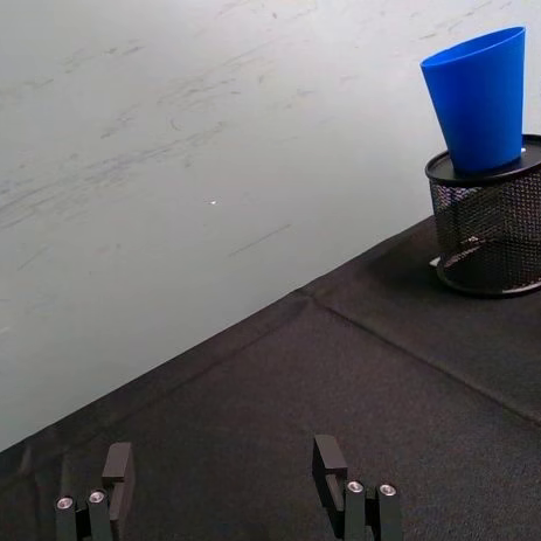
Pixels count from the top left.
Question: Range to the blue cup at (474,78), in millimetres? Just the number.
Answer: 293

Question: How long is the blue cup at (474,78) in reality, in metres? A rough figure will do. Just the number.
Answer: 0.10

